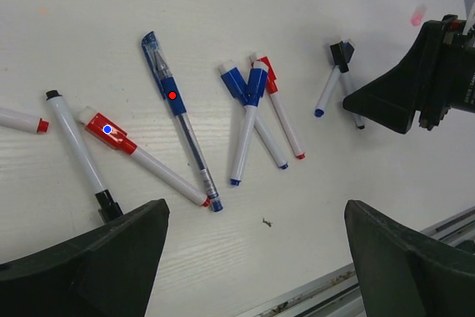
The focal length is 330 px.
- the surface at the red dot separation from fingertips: 5.6 inches.
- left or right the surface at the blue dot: Left.
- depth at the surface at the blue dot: 8.6 inches.
